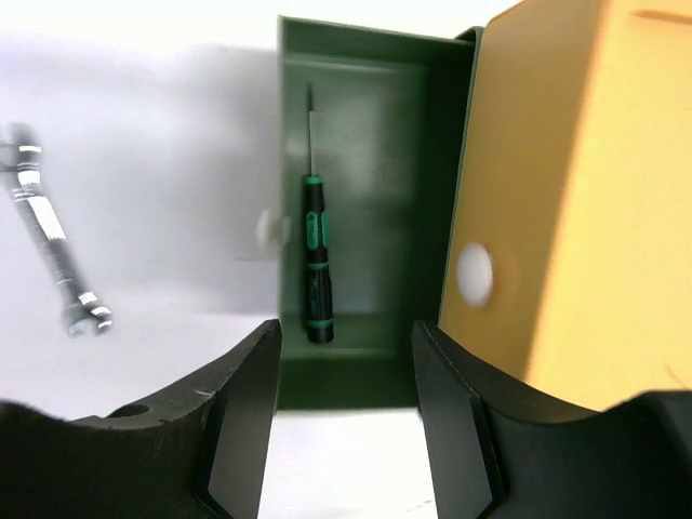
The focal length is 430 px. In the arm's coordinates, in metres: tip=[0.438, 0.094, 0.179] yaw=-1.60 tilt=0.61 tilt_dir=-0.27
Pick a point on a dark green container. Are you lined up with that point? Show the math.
Dark green container: pixel (393, 92)
Going straight down, the gripper lands at: (319, 259)
Error right in the picture ≈ 0.045 m
Error up in the picture ≈ 0.092 m
Picture right, in the arm's axes = (cos(yaw), sin(yaw)) = (cos(-1.60), sin(-1.60)) = (-0.029, -1.000)
Picture up, in the arm's axes = (-sin(yaw), cos(yaw)) = (1.000, -0.029)
Move = error right × picture right + error up × picture up = 0.045 × (-0.029, -1.000) + 0.092 × (1.000, -0.029) = (0.091, -0.048) m
Target = tip + move = (0.438, 0.094) + (0.091, -0.048) = (0.529, 0.046) m
Length of the move = √(0.091² + (-0.048)²) = 0.103 m
Lined up (within 0.02 m)? 0.103 ≥ 0.02, so no
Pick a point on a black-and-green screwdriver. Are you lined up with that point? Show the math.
Black-and-green screwdriver: pixel (318, 287)
Going straight down, the gripper lands at: (319, 259)
Error right in the picture ≈ -0.002 m
Error up in the picture ≈ -0.016 m
Picture right, in the arm's axes = (cos(yaw), sin(yaw)) = (cos(-1.60), sin(-1.60)) = (-0.029, -1.000)
Picture up, in the arm's axes = (-sin(yaw), cos(yaw)) = (1.000, -0.029)
Move = error right × picture right + error up × picture up = -0.002 × (-0.029, -1.000) + (-0.016) × (1.000, -0.029) = (-0.016, 0.002) m
Target = tip + move = (0.438, 0.094) + (-0.016, 0.002) = (0.422, 0.096) m
Length of the move = √((-0.016)² + 0.002²) = 0.016 m
Lined up (within 0.02 m)? 0.016 < 0.02, so yes
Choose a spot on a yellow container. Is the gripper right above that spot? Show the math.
Yellow container: pixel (575, 195)
Going straight down, the gripper lands at: (319, 259)
Error right in the picture ≈ 0.065 m
Error up in the picture ≈ 0.048 m
Picture right, in the arm's axes = (cos(yaw), sin(yaw)) = (cos(-1.60), sin(-1.60)) = (-0.029, -1.000)
Picture up, in the arm's axes = (-sin(yaw), cos(yaw)) = (1.000, -0.029)
Move = error right × picture right + error up × picture up = 0.065 × (-0.029, -1.000) + 0.048 × (1.000, -0.029) = (0.046, -0.066) m
Target = tip + move = (0.438, 0.094) + (0.046, -0.066) = (0.484, 0.028) m
Length of the move = √(0.046² + (-0.066)²) = 0.080 m
Lined up (within 0.02 m)? 0.080 ≥ 0.02, so no
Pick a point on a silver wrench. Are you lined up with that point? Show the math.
Silver wrench: pixel (82, 308)
Going straight down, the gripper lands at: (319, 259)
Error right in the picture ≈ -0.172 m
Error up in the picture ≈ -0.051 m
Picture right, in the arm's axes = (cos(yaw), sin(yaw)) = (cos(-1.60), sin(-1.60)) = (-0.029, -1.000)
Picture up, in the arm's axes = (-sin(yaw), cos(yaw)) = (1.000, -0.029)
Move = error right × picture right + error up × picture up = -0.172 × (-0.029, -1.000) + (-0.051) × (1.000, -0.029) = (-0.046, 0.173) m
Target = tip + move = (0.438, 0.094) + (-0.046, 0.173) = (0.392, 0.267) m
Length of the move = √((-0.046)² + 0.173²) = 0.179 m
Lined up (within 0.02 m)? 0.179 ≥ 0.02, so no
